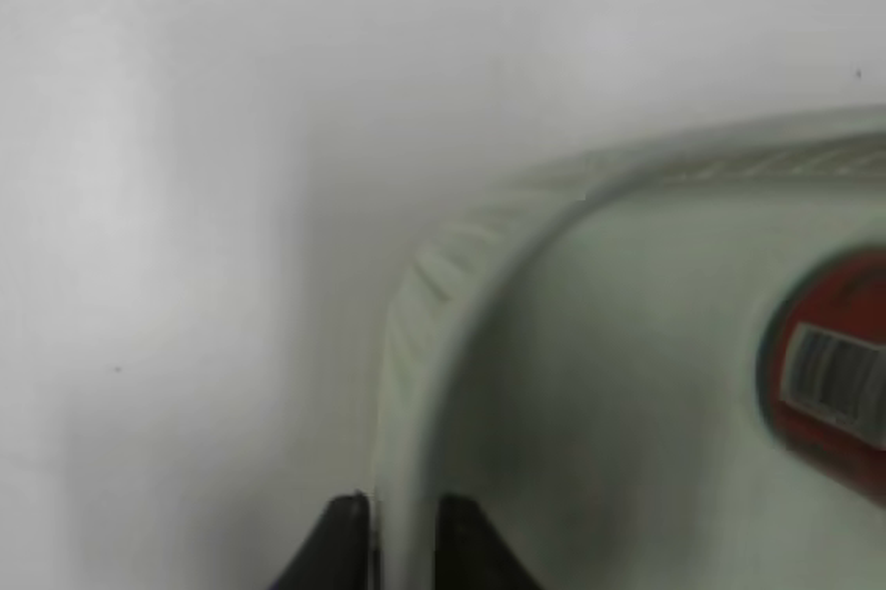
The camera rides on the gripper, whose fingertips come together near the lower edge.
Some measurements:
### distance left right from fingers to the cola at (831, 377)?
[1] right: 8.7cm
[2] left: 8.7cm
1

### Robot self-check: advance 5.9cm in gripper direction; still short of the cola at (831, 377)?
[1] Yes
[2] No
2

